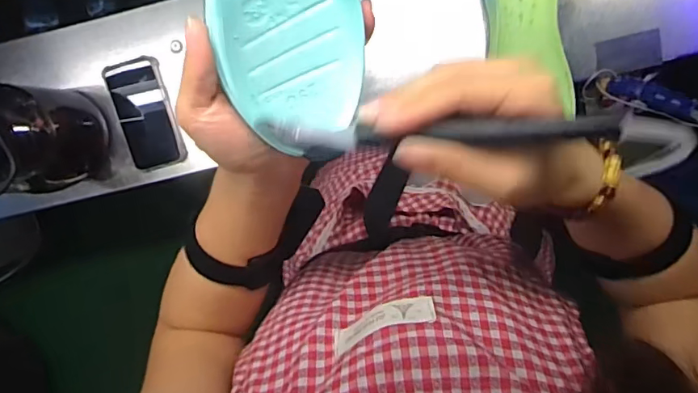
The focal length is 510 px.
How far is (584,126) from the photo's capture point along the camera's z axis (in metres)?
0.226

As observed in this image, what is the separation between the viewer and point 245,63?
267 mm

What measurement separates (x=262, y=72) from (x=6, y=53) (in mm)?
673

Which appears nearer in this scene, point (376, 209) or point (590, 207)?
point (590, 207)

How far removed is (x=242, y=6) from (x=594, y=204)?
21.3 centimetres

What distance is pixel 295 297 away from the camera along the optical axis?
1.277ft

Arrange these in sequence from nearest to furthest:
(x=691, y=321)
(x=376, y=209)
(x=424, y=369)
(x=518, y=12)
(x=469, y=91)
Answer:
(x=469, y=91), (x=424, y=369), (x=691, y=321), (x=376, y=209), (x=518, y=12)

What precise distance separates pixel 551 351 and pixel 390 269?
4.76 inches

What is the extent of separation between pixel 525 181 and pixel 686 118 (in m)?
0.434

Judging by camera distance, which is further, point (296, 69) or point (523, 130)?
point (296, 69)

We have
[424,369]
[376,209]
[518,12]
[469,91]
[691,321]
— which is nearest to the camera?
[469,91]

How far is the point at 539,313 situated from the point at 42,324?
167.6cm

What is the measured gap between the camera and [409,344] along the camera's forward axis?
0.282 meters

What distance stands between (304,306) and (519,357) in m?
0.154

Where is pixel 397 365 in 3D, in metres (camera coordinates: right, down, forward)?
(0.026, 0.091, 0.276)

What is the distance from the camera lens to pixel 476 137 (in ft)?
0.787

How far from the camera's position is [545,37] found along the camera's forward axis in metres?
0.655

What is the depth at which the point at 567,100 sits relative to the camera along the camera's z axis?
671 mm

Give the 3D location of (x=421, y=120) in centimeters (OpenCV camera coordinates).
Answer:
(3.4, -3.6, 23.9)

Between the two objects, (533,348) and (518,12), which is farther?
(518,12)

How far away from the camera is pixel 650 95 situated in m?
0.598

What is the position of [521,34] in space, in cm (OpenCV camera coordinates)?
(22.3, -21.0, 66.4)

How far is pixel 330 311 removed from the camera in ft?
1.107
